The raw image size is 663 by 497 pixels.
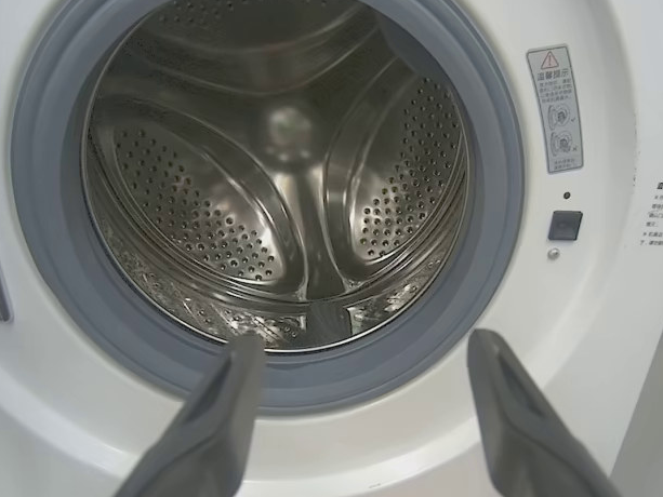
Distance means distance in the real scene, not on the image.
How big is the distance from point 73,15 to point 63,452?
297mm

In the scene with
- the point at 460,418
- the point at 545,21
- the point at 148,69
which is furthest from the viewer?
the point at 148,69

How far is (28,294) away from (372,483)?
0.957ft

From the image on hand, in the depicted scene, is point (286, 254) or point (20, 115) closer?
point (20, 115)

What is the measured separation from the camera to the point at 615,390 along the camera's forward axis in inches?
15.52

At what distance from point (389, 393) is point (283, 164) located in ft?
1.191

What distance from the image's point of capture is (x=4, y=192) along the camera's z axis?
12.78 inches

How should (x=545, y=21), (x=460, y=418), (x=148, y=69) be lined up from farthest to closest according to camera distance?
(x=148, y=69) → (x=460, y=418) → (x=545, y=21)

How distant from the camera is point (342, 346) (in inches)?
16.54

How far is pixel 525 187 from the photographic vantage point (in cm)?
34.6

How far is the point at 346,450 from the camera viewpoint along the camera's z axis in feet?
1.397

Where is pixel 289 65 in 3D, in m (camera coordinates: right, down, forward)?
(-0.045, -0.203, 0.591)

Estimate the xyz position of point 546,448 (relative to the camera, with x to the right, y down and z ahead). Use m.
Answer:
(0.029, 0.027, 0.069)

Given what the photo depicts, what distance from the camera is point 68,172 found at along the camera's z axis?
33.3 centimetres

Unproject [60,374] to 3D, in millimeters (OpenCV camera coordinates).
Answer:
(-192, 90, 380)

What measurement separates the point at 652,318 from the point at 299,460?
295 mm

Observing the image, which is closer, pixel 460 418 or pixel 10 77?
pixel 10 77

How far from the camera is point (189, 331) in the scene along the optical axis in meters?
0.432

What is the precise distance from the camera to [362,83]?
0.594 m

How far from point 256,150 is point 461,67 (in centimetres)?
39.3

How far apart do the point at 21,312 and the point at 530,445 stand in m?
0.370

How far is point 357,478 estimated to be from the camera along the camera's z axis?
0.429m

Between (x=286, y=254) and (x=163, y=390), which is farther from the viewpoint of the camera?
(x=286, y=254)
